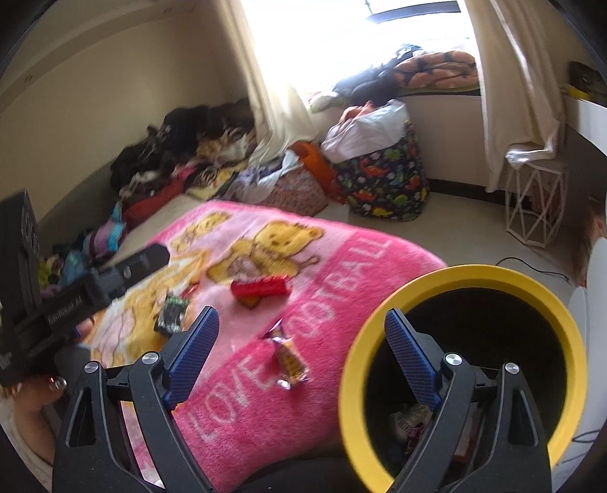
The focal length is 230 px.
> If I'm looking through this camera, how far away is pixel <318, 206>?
Roughly 160.1 centimetres.
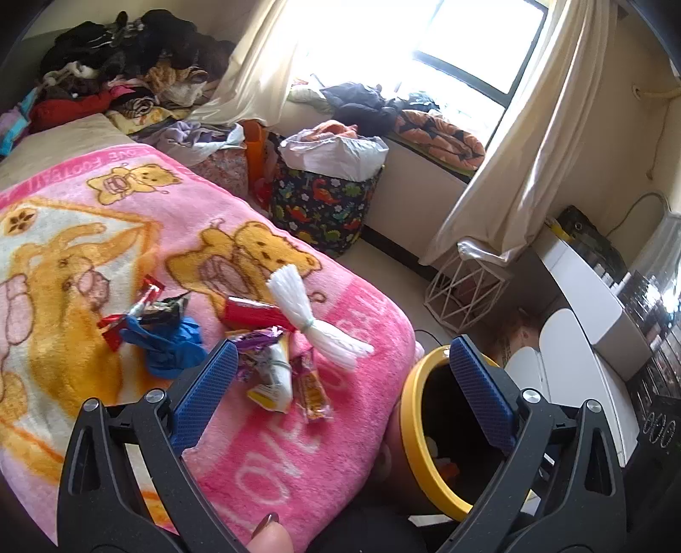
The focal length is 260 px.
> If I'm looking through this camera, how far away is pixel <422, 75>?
Roughly 164.7 centimetres.
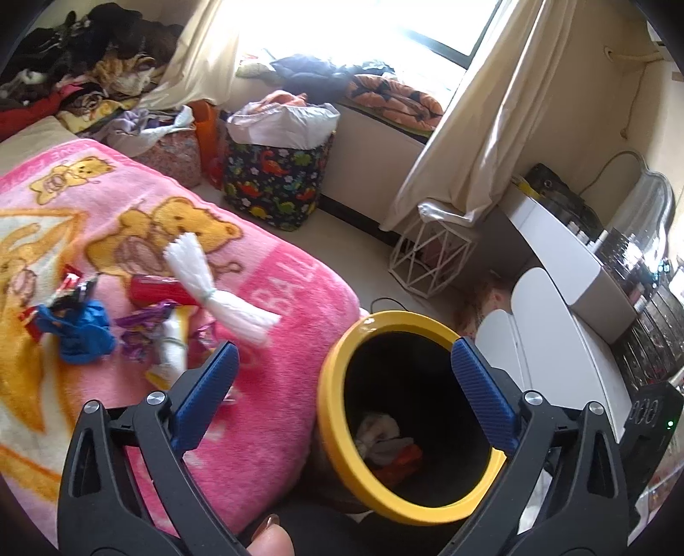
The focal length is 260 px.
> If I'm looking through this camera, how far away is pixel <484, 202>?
Roughly 105.9 centimetres.
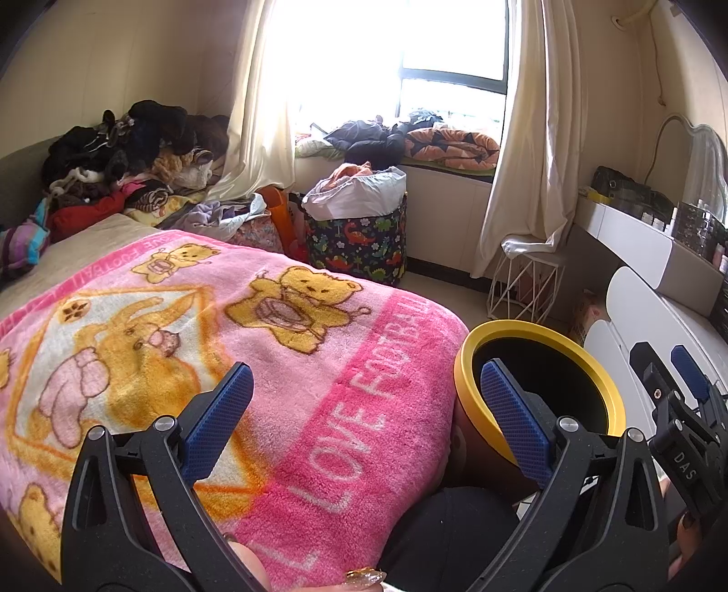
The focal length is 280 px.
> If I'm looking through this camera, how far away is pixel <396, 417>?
Roughly 28.1 centimetres.
